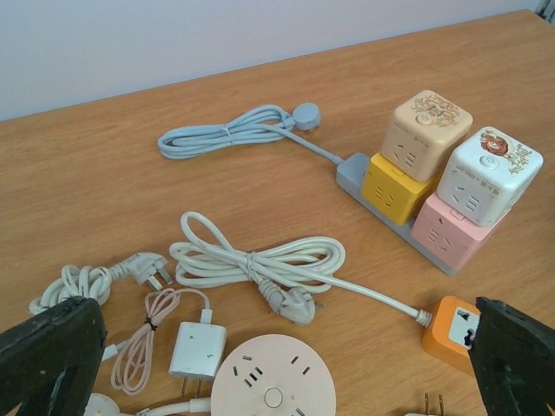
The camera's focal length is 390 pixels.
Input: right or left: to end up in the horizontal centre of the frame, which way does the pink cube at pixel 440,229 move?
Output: left
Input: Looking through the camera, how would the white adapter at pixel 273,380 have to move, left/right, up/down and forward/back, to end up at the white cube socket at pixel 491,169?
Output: 0.17 m to the right; 0.17 m up; 0.01 m back
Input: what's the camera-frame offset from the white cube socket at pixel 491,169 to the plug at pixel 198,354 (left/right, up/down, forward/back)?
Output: 0.24 m to the left; 0.16 m down; 0.02 m forward
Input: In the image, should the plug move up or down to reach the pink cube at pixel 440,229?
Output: up
